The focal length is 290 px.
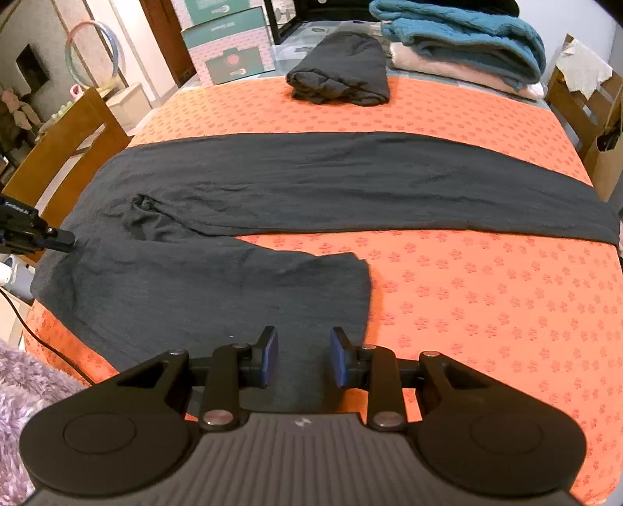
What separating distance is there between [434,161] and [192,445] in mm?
338

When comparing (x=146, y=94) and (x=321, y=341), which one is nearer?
(x=321, y=341)

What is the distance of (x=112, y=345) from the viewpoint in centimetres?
23.6

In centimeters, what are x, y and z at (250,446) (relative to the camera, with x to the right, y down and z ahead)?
(-1.0, 3.5, 4.6)

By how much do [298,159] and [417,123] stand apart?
7.12 inches

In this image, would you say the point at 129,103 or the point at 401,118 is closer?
the point at 401,118

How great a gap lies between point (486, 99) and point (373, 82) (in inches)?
8.49

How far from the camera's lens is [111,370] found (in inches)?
9.01

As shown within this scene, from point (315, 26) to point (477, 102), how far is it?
24.64 inches

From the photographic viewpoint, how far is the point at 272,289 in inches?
9.36

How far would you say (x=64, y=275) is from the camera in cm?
29.9

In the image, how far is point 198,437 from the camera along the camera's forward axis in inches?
1.90

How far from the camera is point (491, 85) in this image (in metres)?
0.383

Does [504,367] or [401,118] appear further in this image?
[401,118]

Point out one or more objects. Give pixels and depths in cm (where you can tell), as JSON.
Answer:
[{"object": "cable", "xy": [38, 339]}, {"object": "orange tablecloth", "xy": [486, 304], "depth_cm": 21.4}, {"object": "folded dark garment", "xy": [343, 78], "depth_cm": 35.5}]

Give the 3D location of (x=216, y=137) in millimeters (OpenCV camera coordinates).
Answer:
(-128, -180, 383)

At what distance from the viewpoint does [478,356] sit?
0.195 meters

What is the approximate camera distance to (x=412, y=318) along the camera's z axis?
0.222 meters
